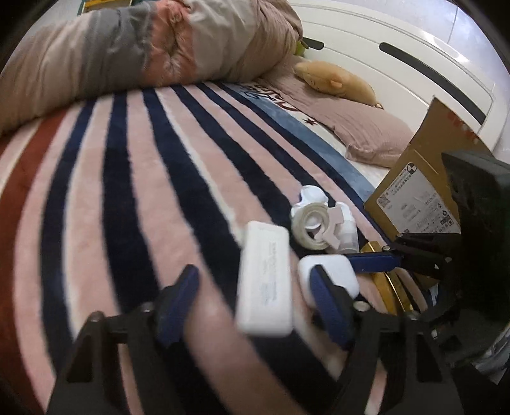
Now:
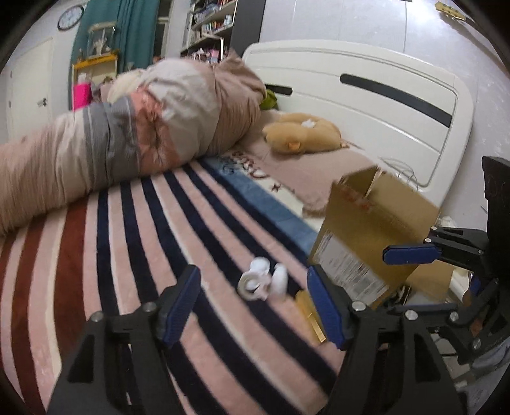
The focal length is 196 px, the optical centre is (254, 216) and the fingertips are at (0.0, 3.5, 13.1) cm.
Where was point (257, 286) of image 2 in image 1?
[319, 226]
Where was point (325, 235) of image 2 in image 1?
[405, 170]
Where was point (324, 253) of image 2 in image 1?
[396, 195]
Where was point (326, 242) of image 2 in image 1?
[404, 179]
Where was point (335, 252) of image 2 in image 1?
[413, 196]
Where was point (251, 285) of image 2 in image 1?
[313, 223]
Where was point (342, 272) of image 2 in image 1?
[419, 221]
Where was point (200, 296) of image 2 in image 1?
[221, 231]
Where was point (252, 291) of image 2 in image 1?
[313, 233]
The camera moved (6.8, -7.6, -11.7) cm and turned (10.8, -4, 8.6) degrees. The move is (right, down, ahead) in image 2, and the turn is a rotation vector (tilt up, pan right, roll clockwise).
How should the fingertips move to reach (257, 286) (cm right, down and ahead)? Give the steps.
Same point in image 1: (319, 226)
Lens distortion: small
Corrected for the turn = (319, 226) rotated by (-10.8, 4, -8.6) degrees = (340, 253)
Shift in x = 340 - 257 = 83 px
Pixels from centre = 340 - 254 = 86 px
Depth = (focal length · move right - pixels from centre · move ahead) / shift = (196 · 6.8 - 86 · (-11.7)) / 83 = (1332.8 - (-1006.2)) / 83 = 2339 / 83 = 28.2 cm
Right of the camera ≈ 0.5 cm
Down from the camera ≈ 10.6 cm
Offset = (right, down, depth) - fingertips = (0.5, 10.6, 28.2) - (0.0, 3.5, 13.1) = (0.5, 7.1, 15.1) cm
If I closed now, would that point be between the fingertips? no
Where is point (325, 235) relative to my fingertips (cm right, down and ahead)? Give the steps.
Same point in image 1: (405, 170)
Lens distortion: too large to triangulate
Estimated depth ≈ 28.1 cm
Right of the camera ≈ 10.8 cm
Down from the camera ≈ 2.9 cm
Offset = (right, down, depth) - fingertips = (10.8, 2.9, 28.1) - (0.0, 3.5, 13.1) = (10.8, -0.6, 15.0) cm
If I closed now, would that point be between the fingertips? no
